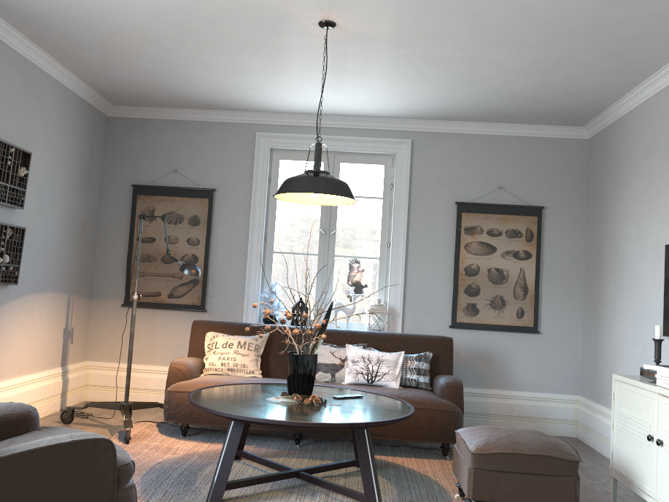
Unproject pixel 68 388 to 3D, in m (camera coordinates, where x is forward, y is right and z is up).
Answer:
(5.51, -2.27, -1.18)

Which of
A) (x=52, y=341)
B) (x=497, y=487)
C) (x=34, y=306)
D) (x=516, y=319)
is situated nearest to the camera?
(x=497, y=487)

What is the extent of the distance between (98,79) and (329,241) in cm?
241

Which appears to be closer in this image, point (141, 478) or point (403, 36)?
point (141, 478)

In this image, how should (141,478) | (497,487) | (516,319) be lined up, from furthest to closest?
(516,319) → (141,478) → (497,487)

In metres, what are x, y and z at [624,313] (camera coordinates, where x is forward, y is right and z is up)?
(4.91, 2.18, -0.47)

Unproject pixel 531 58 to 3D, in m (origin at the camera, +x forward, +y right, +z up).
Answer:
(4.27, 1.30, 1.27)

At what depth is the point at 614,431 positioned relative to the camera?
3695 millimetres

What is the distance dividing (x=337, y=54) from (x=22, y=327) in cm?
303

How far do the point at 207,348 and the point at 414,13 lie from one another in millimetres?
2981

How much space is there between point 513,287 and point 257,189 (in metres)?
2.48

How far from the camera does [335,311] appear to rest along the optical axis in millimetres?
5698

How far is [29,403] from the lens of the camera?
15.9 feet

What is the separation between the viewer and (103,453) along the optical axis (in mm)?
2336

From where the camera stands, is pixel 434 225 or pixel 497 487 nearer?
pixel 497 487

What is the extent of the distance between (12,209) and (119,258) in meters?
1.54

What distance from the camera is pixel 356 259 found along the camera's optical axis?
5949 mm

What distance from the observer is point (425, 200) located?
19.4 feet

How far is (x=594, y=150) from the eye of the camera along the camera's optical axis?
5747mm

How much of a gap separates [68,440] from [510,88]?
396 centimetres

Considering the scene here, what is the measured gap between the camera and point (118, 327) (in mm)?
5940

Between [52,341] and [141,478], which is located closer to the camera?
[141,478]

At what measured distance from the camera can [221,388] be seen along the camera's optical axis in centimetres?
400
